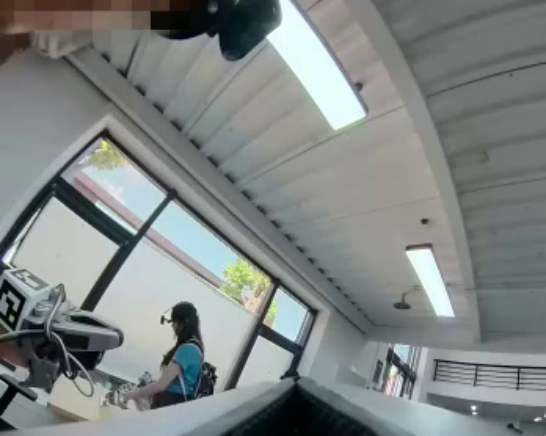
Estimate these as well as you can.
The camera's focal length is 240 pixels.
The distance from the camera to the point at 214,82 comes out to 5.5 ft.
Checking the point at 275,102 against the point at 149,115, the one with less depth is the point at 275,102.
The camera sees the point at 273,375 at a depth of 8.7 ft.
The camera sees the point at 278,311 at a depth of 9.8 ft.
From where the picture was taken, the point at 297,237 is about 8.8 ft away.
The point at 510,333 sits 6.5 ft from the camera.
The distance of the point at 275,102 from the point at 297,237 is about 4.9 ft.
